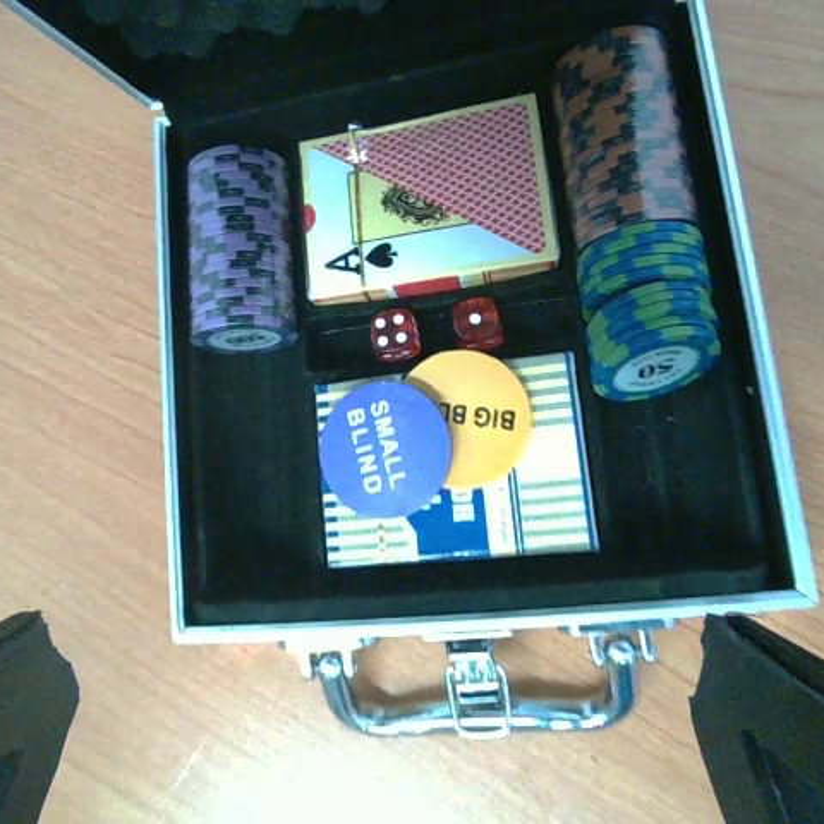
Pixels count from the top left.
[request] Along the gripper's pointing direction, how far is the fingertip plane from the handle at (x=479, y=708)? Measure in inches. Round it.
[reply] ~3in
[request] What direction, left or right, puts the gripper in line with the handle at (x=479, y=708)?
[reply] Right
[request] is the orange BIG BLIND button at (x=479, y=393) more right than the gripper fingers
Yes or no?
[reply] Yes
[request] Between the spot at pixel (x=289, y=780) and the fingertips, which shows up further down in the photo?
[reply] The spot at pixel (x=289, y=780)
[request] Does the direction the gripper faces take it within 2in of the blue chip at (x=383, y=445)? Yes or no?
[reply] Yes
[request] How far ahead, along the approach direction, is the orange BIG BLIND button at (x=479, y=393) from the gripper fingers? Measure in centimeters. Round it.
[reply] ~14cm
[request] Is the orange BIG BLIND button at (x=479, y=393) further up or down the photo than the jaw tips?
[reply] Up
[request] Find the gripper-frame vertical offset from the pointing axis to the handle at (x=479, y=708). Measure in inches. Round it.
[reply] Down 5in
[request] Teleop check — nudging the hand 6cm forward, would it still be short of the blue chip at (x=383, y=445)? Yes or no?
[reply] Yes
